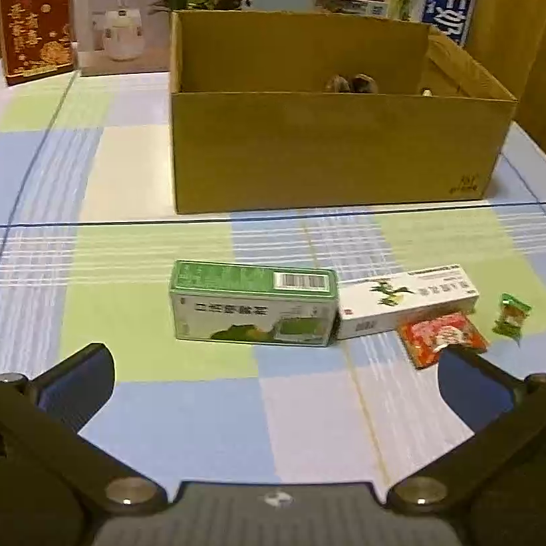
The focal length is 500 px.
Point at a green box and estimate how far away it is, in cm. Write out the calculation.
Pixel: (217, 299)
Edges: (171, 299), (337, 308)
Size in pixels = √((337 - 171)² + (308 - 299)²) = 166 px
True size ≈ 11.6 cm
Depth = focal length × true size / size in pixels = 500 × 11.6 / 166 = 34.9 cm
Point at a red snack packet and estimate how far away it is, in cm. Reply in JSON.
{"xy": [424, 338], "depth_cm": 37.6}
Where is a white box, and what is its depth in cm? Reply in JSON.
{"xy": [373, 305], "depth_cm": 37.6}
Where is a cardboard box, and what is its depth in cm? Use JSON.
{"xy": [258, 131], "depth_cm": 42.1}
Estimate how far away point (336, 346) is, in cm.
37.5
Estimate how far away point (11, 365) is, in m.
0.327
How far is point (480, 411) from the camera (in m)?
0.103
